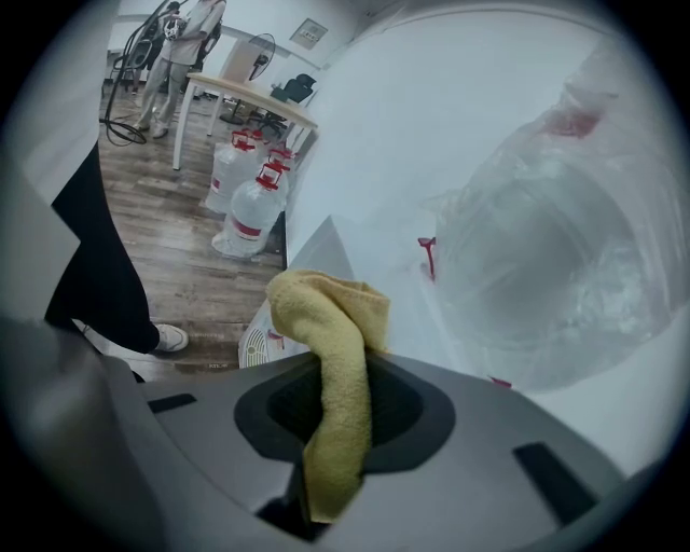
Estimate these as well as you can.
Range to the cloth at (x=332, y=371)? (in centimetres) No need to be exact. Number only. 8
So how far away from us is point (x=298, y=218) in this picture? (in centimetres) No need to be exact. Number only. 103
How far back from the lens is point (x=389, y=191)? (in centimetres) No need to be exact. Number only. 49
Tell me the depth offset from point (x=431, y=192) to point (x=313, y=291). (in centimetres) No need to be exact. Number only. -29
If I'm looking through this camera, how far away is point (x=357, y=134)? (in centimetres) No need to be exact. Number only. 68
